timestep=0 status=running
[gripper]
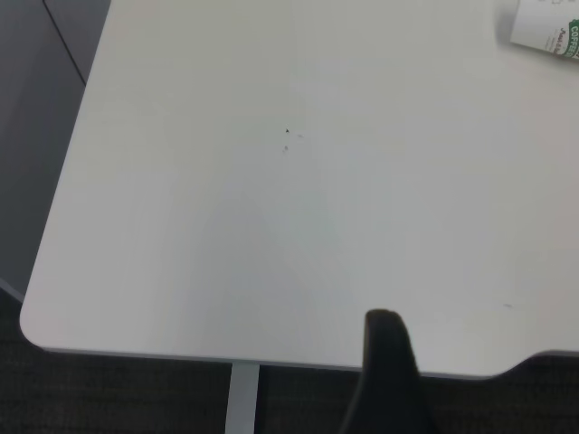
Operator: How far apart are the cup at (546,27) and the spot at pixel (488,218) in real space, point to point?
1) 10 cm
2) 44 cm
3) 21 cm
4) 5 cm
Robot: 3) 21 cm
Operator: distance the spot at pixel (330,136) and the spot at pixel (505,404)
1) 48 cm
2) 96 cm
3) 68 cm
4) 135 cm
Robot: 2) 96 cm
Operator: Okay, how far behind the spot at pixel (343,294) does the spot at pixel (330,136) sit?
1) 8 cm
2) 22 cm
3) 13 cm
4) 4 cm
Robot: 1) 8 cm
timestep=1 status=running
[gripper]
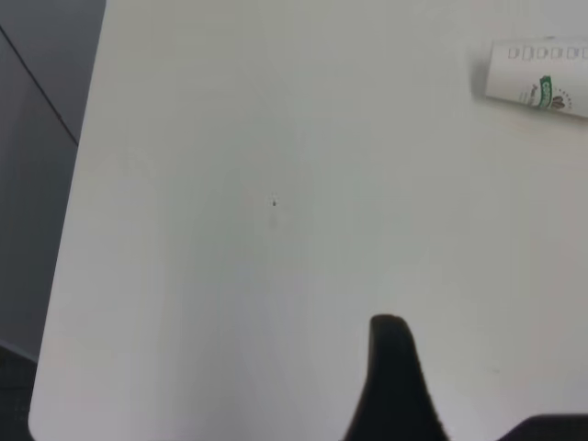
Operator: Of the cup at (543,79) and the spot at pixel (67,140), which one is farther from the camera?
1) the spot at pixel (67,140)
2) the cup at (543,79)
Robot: 1) the spot at pixel (67,140)
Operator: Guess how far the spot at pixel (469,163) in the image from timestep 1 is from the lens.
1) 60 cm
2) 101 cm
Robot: 1) 60 cm
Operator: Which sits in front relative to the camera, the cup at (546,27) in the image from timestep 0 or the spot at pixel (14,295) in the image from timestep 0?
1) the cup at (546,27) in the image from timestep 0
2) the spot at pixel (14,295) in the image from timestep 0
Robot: 1) the cup at (546,27) in the image from timestep 0
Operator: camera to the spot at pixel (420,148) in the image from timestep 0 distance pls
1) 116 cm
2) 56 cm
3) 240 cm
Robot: 2) 56 cm
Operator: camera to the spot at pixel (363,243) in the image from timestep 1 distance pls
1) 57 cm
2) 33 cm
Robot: 1) 57 cm
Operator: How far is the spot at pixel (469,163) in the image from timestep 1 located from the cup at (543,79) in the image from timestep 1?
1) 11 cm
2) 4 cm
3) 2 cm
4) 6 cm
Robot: 1) 11 cm
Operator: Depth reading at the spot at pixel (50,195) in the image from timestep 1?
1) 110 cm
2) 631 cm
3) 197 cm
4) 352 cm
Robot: 1) 110 cm
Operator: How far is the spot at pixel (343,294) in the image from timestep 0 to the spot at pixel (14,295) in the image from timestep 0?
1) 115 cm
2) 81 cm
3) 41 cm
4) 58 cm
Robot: 2) 81 cm
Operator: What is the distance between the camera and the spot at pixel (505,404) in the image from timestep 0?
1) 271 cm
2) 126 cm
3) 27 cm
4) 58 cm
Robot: 2) 126 cm
